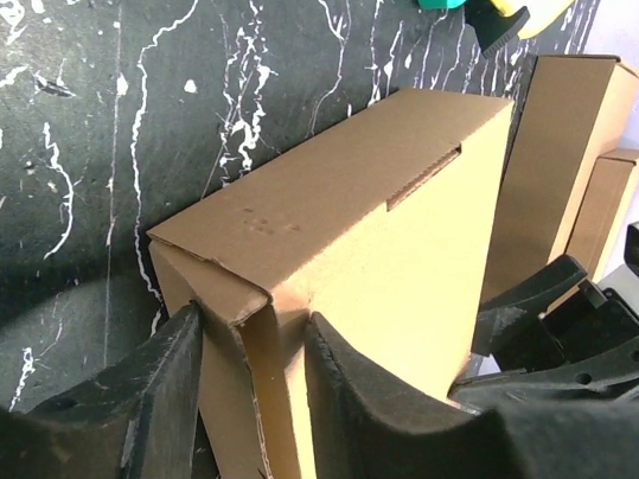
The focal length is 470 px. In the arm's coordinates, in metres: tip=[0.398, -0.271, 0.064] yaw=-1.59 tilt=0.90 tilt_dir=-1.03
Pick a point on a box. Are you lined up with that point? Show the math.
Box: pixel (362, 210)
Going straight down, the gripper lands at: (252, 319)
Offset right in the picture ≈ 0.042 m
Offset up in the picture ≈ 0.029 m
Picture right, in the arm's axes = (cos(yaw), sin(yaw)) = (cos(-1.59), sin(-1.59)) = (-0.019, -1.000)
Picture up, in the arm's axes = (-sin(yaw), cos(yaw)) = (1.000, -0.019)
Move = offset right · picture right + offset up · picture up = 0.042 · (-0.019, -1.000) + 0.029 · (1.000, -0.019) = (0.028, -0.043) m
New position = tip + move = (0.398, -0.271) + (0.028, -0.043) = (0.426, -0.314) m
Length of the move = √(0.028² + (-0.043)²) = 0.051 m
Lined up (within 0.02 m)? 0.051 ≥ 0.02, so no
